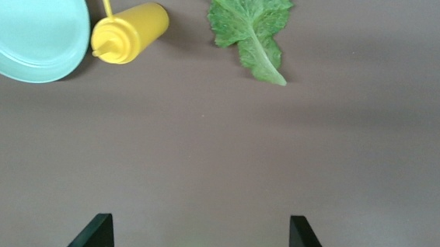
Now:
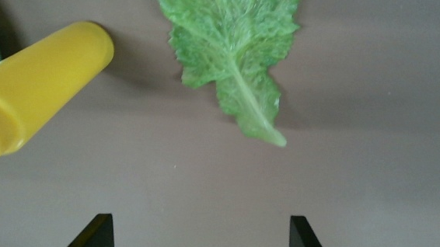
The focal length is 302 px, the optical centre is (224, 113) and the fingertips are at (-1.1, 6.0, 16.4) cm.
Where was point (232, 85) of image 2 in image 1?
[249, 44]
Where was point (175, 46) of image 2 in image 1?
[211, 19]
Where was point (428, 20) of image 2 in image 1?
[373, 2]
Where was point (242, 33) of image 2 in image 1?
[257, 7]
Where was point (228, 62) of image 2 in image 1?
[248, 27]
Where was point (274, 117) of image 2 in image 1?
[278, 68]
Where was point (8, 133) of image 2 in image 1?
[133, 46]
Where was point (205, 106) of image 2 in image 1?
[229, 64]
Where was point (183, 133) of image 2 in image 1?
[211, 86]
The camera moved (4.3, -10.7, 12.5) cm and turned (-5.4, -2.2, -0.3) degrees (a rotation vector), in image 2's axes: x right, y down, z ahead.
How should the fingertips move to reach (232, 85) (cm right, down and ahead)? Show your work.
Match in image 1: (249, 44)
Lens distortion: small
Without the rotation = (249, 44) rotated by (5.4, 2.2, 0.3) degrees = (262, 13)
Disparity in y = 13 - 85 = -72 px
Pixels from centre = 13 - 113 = -100 px
Depth = (focal length · move down - pixels from centre · move ahead) / disparity = (302 · (-10.7) - (-100) · 12.5) / (-72) = (-3231.4 - (-1250)) / (-72) = -1981.4 / (-72) = 27.5 cm
Right of the camera = (x - centre x) · depth / focal length = (232 - 224) · 27.5 / 302 = 0.7 cm
Down from the camera = (y - centre y) · depth / focal length = (85 - 113) · 27.5 / 302 = -2.5 cm
From the fingertips = (right, down, depth) - fingertips = (0.7, -2.5, 27.5) - (-1.1, 6.0, 16.4) = (1.8, -8.5, 11.1) cm
Between the fingers? no
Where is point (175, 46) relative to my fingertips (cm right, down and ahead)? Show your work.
Match in image 1: (211, 19)
Lens distortion: small
Without the rotation = (211, 19) rotated by (5.4, 2.2, 0.3) degrees = (223, -13)
Disparity in y = -13 - 46 = -59 px
Pixels from centre = -13 - 113 = -126 px
Depth = (focal length · move down - pixels from centre · move ahead) / disparity = (302 · (-10.7) - (-126) · 12.5) / (-59) = (-3231.4 - (-1575)) / (-59) = -1656.4 / (-59) = 28.1 cm
Right of the camera = (x - centre x) · depth / focal length = (175 - 224) · 28.1 / 302 = -4.6 cm
Down from the camera = (y - centre y) · depth / focal length = (46 - 113) · 28.1 / 302 = -6.2 cm
From the fingertips = (right, down, depth) - fingertips = (-4.6, -6.2, 28.1) - (-1.1, 6.0, 16.4) = (-3.5, -12.2, 11.7) cm
Between the fingers? no
